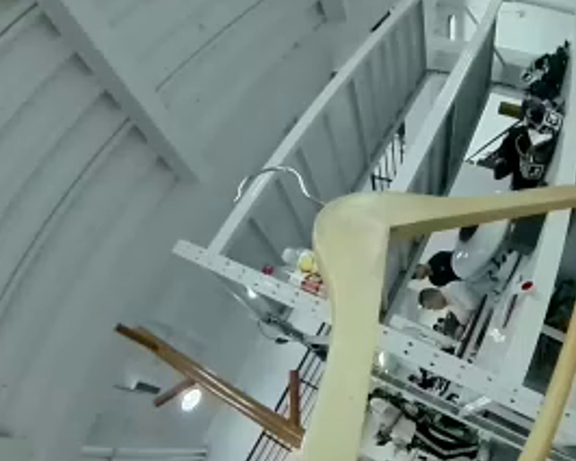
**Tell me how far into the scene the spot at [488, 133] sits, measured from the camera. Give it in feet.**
12.1 ft

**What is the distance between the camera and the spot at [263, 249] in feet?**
3.9 ft

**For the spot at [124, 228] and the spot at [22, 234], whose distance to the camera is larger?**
the spot at [124, 228]

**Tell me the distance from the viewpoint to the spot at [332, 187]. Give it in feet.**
4.7 ft

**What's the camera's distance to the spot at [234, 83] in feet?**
6.8 ft

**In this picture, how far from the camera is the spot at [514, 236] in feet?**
2.6 ft

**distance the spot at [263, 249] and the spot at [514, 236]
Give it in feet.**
2.6 ft

